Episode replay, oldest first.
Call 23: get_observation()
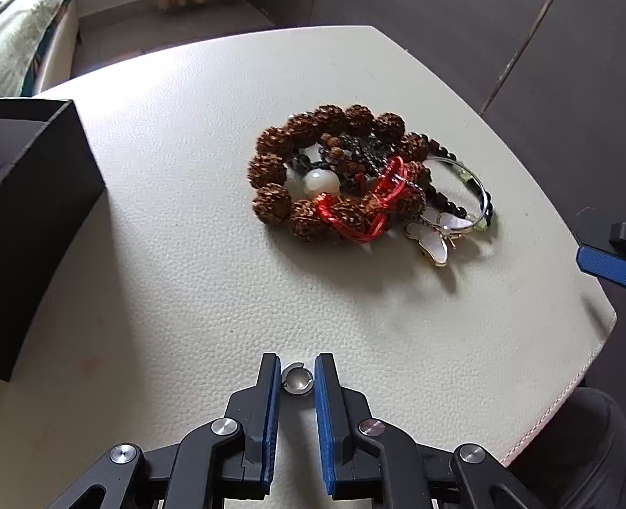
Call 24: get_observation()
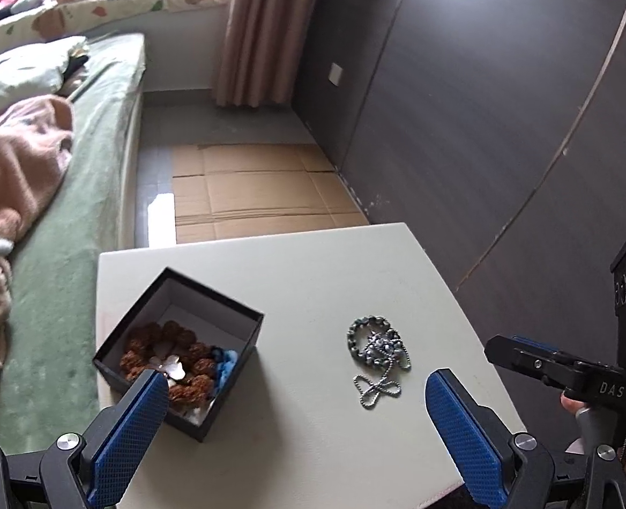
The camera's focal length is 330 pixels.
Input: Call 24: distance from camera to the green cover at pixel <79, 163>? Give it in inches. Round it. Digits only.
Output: 17
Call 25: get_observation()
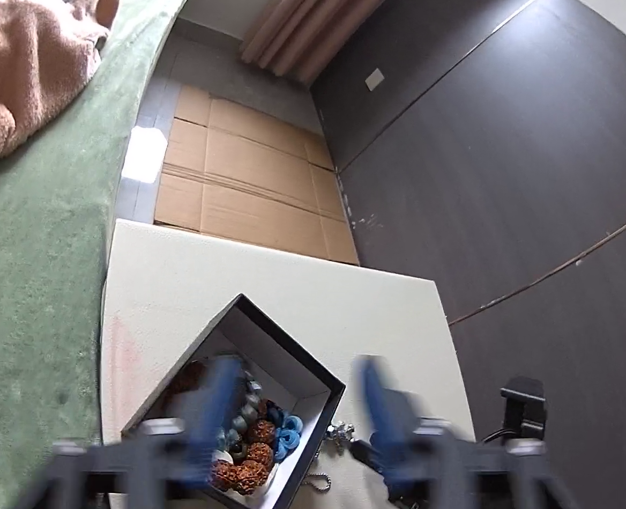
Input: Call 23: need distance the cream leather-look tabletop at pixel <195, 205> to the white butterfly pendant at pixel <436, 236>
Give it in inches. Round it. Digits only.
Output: 5
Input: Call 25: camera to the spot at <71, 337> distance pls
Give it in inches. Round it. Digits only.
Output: 7
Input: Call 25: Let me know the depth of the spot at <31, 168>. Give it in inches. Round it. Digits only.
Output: 8
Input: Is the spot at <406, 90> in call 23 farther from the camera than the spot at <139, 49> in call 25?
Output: No
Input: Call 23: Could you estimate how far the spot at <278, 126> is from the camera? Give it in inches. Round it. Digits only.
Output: 7
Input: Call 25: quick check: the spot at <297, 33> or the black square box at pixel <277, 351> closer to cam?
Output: black square box at pixel <277, 351>
